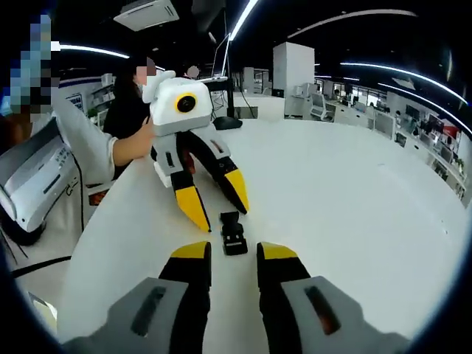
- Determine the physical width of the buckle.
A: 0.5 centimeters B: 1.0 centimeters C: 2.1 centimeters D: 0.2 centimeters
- C
